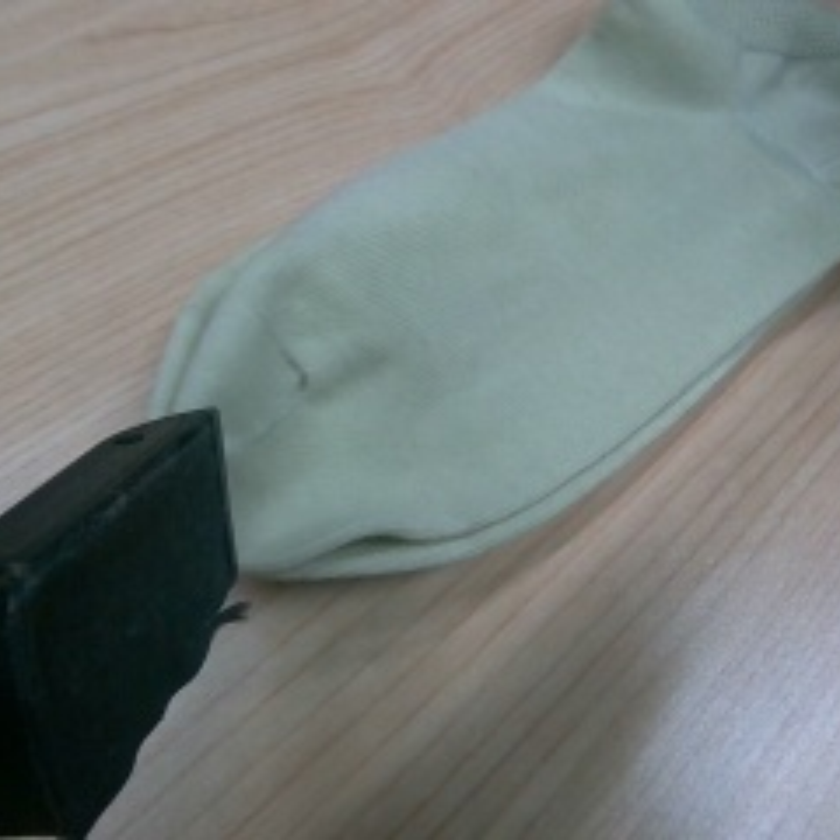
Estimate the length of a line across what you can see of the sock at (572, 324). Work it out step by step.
Actual size ~ 7.8 cm
Endpoints: (442, 134), (650, 438)
Apparent size = sqrt((650 - 442)**2 + (438 - 134)**2) = 368 px
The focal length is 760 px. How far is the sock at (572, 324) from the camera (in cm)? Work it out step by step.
Depth = focal length * actual size / apparent size = 760 * 7.8 / 368 = 16.1 cm
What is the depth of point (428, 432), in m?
0.140
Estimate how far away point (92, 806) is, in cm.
6.6
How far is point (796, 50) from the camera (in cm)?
18.5
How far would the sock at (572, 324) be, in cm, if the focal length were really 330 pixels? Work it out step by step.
Depth = focal length * actual size / apparent size = 330 * 7.8 / 368 = 7.0 cm
